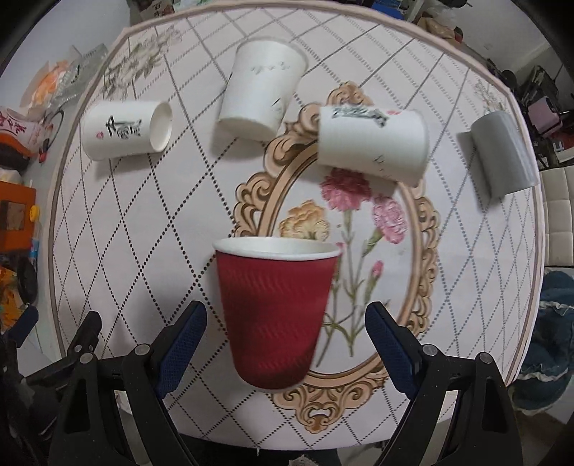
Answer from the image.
Tell me whether the surface at (345,277) is closer to the camera than the red ribbed paper cup at (274,315). Reply YES or NO. NO
Depth reading at the surface at (350,313), in inches? Leave out the unit. 8.0
Using depth, how far is the red ribbed paper cup at (274,315) from the surface at (212,123), in inches? Leave out the unit. 7.9
In three-dimensional space, how far apart are the surface at (202,290) and the surface at (178,278), in inches? Leave out the unit. 1.1
